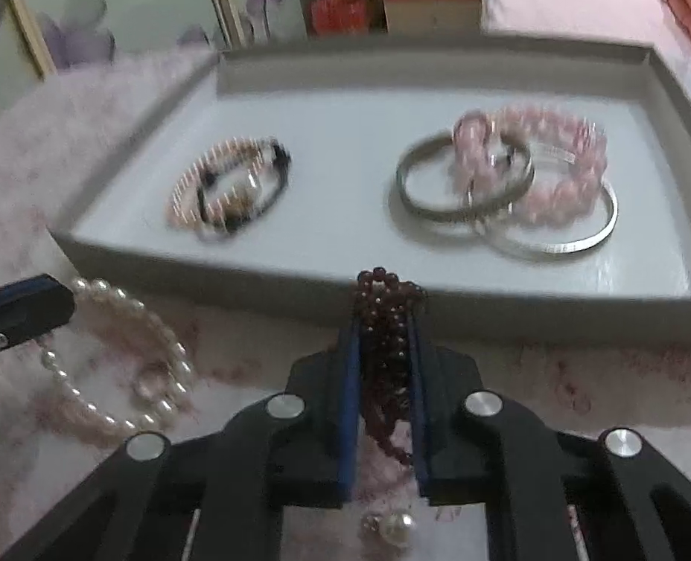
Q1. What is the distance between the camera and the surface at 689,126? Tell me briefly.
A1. The scene depth at the surface at 689,126 is 17.9 cm.

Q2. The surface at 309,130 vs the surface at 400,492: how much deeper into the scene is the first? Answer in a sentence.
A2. The depth gap between the surface at 400,492 and the farther surface at 309,130 is 13.5 cm.

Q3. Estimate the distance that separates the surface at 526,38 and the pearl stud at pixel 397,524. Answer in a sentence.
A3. The surface at 526,38 and the pearl stud at pixel 397,524 are 27.8 cm apart.

